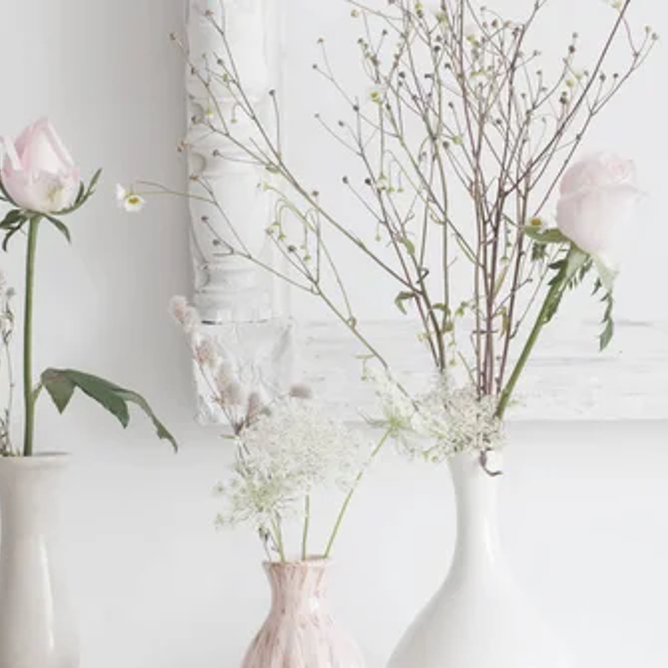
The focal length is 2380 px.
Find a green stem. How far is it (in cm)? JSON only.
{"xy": [30, 337], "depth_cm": 139.3}
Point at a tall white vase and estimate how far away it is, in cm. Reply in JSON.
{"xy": [479, 639], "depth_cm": 134.0}
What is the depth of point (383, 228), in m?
1.470
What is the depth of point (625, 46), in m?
1.474
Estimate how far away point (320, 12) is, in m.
1.474
